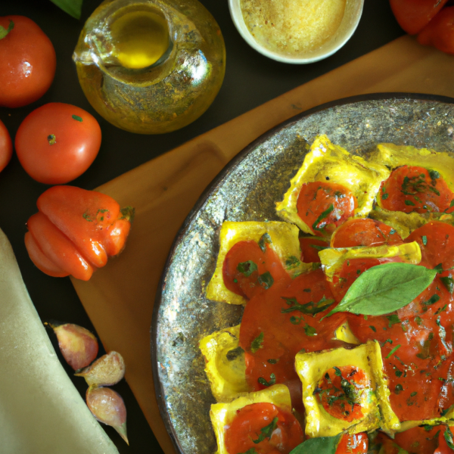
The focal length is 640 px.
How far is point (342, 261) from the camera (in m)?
0.27
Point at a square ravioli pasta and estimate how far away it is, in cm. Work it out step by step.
Location: (334, 179)
Endpoints: (281, 217), (376, 163)
Apparent size = sqrt((376 - 281)^2 + (217 - 163)^2) = 109 px
Actual size: about 5.0 cm
Depth = focal length * actual size / apparent size = 640 * 5.0 / 109 = 29.4 cm
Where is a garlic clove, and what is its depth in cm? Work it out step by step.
Location: (107, 408)
Endpoints: (90, 386), (129, 443)
Apparent size = sqrt((129 - 90)^2 + (443 - 386)^2) = 69 px
Actual size: about 3.4 cm
Depth = focal length * actual size / apparent size = 640 * 3.4 / 69 = 31.5 cm
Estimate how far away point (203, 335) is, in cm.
29.9
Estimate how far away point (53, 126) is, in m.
0.30
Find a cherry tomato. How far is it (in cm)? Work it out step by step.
Location: (57, 143)
Endpoints: (21, 163), (96, 121)
Apparent size = sqrt((96 - 21)^2 + (163 - 121)^2) = 86 px
Actual size: about 4.1 cm
Depth = focal length * actual size / apparent size = 640 * 4.1 / 86 = 30.5 cm
